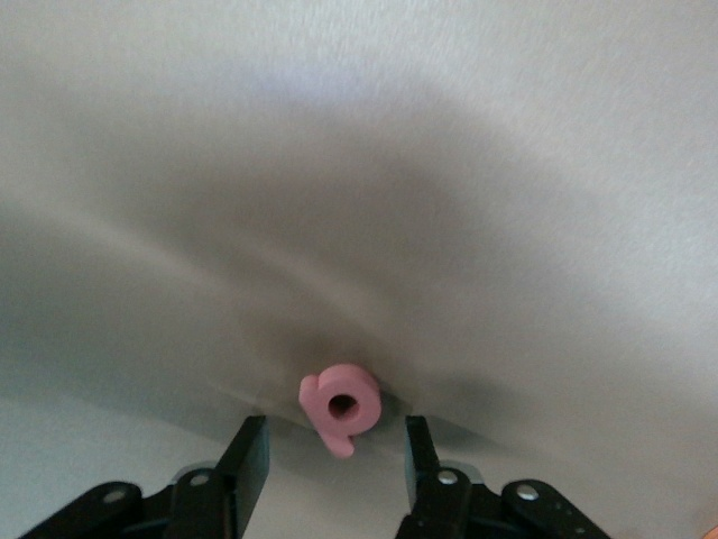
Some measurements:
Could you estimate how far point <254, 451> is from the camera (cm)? ~14.1 centimetres
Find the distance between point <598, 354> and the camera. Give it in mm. ~151 millimetres
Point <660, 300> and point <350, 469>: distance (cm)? ~12.6 centimetres
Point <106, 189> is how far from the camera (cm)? ~12.2 centimetres
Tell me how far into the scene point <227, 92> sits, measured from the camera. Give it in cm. ~11.4 centimetres
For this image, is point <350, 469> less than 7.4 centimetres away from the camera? no
